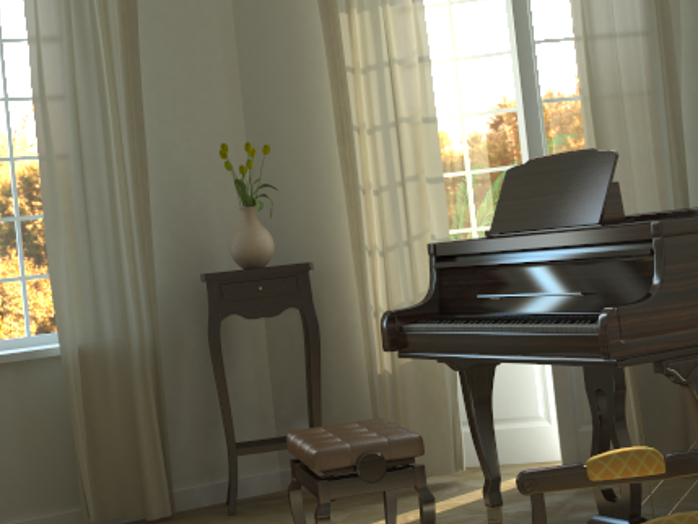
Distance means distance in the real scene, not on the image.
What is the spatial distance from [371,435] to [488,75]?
293 centimetres

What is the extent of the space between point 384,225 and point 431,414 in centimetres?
93

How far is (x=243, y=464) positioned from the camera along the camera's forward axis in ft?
23.8

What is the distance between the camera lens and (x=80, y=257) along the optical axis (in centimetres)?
681

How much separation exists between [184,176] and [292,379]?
3.75 feet

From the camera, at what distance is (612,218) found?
4.90 m

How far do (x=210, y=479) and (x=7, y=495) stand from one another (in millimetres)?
968

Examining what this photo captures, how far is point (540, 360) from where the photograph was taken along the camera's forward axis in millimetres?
4794

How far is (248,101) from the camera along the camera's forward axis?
7.31m

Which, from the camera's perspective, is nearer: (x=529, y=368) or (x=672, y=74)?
(x=672, y=74)

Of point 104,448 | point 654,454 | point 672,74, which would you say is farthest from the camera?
point 104,448

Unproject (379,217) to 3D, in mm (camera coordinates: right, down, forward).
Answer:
(149, -214, 6890)

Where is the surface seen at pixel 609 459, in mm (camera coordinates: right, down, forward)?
(524, 397, 2897)

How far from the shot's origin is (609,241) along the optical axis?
473 cm

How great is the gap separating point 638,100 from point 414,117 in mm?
1084

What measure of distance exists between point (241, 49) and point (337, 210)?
96 cm

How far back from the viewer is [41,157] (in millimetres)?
6692

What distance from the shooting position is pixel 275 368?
733cm

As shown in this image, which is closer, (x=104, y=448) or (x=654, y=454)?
(x=654, y=454)

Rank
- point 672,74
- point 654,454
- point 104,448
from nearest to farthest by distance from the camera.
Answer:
point 654,454, point 672,74, point 104,448

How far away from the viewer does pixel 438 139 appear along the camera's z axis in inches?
269

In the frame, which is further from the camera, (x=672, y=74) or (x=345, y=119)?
(x=345, y=119)

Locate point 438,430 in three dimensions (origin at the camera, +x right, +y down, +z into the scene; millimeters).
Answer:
(433, 805, 6975)
